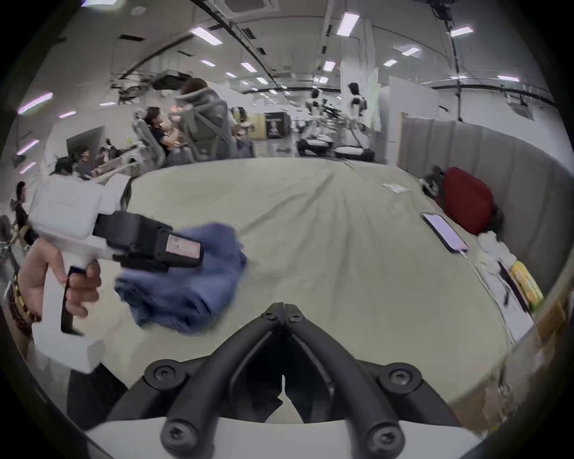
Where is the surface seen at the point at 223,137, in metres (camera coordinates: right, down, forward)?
(-0.497, -0.721, 1.154)

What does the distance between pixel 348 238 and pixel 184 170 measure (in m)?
1.057

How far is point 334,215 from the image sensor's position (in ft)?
1.303

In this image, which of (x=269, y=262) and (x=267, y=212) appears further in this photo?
(x=267, y=212)

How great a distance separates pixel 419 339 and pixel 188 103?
1485 millimetres

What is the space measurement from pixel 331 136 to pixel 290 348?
424.0 centimetres

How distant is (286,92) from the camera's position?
18.379 ft

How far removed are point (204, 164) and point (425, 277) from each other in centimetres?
124.0

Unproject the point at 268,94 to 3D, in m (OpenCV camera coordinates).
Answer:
(-0.765, -5.699, 5.668)

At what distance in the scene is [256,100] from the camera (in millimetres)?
5810

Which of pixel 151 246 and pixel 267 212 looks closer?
pixel 151 246

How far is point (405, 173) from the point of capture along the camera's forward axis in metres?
0.773

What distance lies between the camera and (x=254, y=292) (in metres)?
0.227

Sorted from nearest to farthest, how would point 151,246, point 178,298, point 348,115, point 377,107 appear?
point 151,246
point 178,298
point 348,115
point 377,107

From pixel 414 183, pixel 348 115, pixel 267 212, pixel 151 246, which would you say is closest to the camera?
pixel 151 246

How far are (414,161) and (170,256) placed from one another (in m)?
1.085

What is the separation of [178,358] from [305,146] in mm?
3811

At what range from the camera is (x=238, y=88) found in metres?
5.463

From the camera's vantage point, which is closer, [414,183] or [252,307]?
[252,307]

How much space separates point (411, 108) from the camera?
73.10 inches

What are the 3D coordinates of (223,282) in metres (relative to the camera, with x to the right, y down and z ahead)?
(-0.077, 0.065, 0.192)

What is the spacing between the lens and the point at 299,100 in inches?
224.72

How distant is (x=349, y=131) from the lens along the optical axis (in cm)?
294.1
